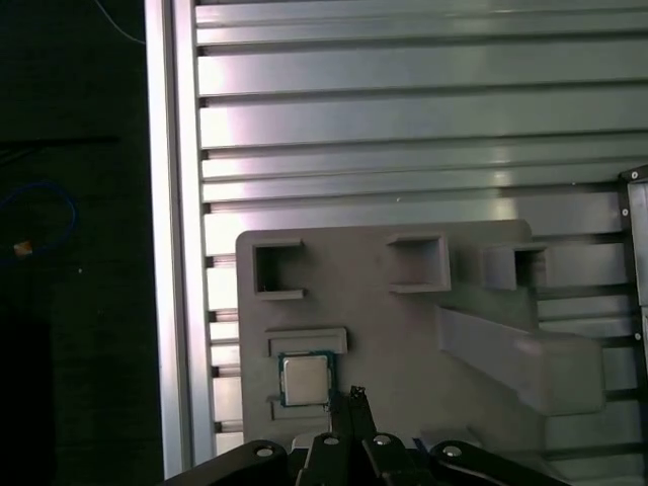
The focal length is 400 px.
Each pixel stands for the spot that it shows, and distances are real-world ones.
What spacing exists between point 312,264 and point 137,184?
1022 mm

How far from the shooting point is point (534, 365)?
0.153 metres

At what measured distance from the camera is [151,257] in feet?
3.710

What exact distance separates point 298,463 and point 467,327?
0.162 m

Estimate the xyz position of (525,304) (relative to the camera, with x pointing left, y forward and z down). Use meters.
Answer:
(-0.149, 0.294, 0.042)

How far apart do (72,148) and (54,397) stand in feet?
2.308

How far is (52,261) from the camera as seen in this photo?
44.18 inches

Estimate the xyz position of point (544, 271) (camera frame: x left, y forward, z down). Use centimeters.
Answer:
(-14.3, 25.9, 1.6)

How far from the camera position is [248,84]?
0.987ft

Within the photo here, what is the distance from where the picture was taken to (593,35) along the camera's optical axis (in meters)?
0.314

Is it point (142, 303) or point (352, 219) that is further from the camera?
point (142, 303)

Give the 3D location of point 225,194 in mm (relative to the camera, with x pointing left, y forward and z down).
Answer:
(73, 297, -39)

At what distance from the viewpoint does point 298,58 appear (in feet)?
0.995

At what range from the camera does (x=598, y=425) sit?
298 millimetres

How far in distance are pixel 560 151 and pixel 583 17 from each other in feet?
0.361

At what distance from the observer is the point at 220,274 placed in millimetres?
293

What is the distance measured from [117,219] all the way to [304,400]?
1.054 meters

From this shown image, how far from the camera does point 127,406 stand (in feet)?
3.614

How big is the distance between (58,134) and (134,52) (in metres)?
0.325

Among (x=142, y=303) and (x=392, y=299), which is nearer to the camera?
(x=392, y=299)

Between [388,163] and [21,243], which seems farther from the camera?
[21,243]
